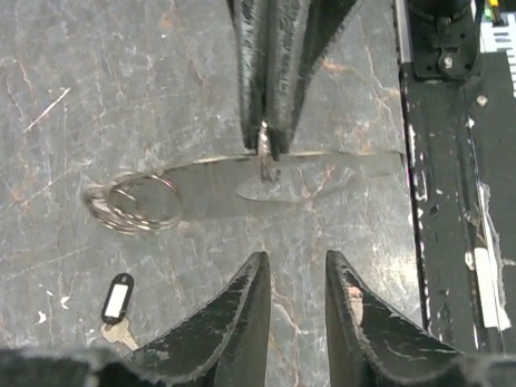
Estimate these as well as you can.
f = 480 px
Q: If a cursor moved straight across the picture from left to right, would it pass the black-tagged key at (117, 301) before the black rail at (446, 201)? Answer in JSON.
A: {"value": "yes"}
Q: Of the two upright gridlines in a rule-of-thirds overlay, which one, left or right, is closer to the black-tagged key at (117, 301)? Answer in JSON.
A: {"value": "left"}
